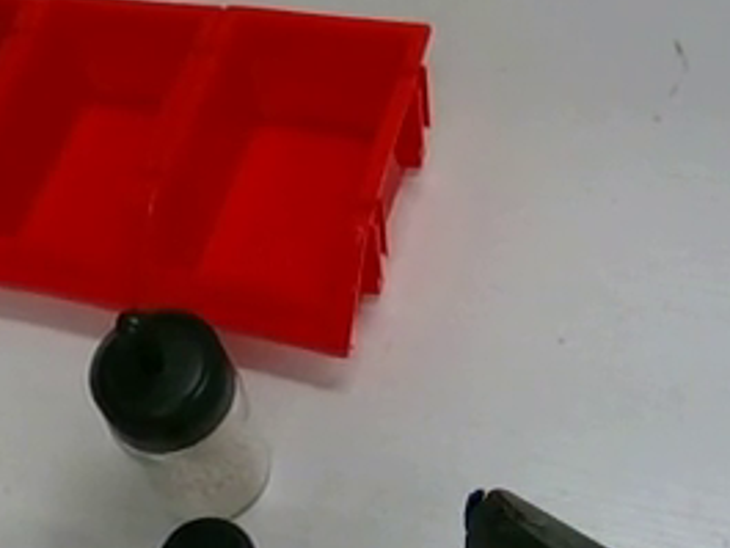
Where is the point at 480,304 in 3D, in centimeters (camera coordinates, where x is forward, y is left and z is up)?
(59.5, -5.9, -1.7)

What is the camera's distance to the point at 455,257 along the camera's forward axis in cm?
61.4

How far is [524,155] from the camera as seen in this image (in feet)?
2.13

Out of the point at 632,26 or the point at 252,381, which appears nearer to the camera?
the point at 252,381

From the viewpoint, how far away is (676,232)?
60.9cm

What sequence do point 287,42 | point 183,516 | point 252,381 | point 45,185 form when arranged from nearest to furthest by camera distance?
point 183,516 < point 252,381 < point 287,42 < point 45,185

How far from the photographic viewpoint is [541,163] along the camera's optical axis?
2.111ft

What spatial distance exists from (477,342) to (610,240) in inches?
3.64

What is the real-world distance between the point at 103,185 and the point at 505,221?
0.789ft

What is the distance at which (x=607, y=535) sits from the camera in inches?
20.39

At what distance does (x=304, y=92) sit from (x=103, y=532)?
0.28 metres

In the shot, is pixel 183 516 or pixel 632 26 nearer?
pixel 183 516

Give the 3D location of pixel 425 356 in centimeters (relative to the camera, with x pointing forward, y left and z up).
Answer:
(58.0, -3.0, -4.4)

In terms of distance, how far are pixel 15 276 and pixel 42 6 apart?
169 mm

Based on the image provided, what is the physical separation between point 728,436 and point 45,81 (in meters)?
0.43

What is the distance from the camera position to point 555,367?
0.57m

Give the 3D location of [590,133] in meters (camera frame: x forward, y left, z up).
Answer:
(0.652, -0.124, 0.078)

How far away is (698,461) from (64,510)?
1.026ft

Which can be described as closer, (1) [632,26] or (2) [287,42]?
(2) [287,42]

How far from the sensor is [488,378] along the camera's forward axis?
56.9 centimetres

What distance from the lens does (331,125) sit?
0.66 meters

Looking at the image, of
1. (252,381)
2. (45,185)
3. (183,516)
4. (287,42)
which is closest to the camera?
(183,516)

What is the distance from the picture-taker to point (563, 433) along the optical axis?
0.55 meters
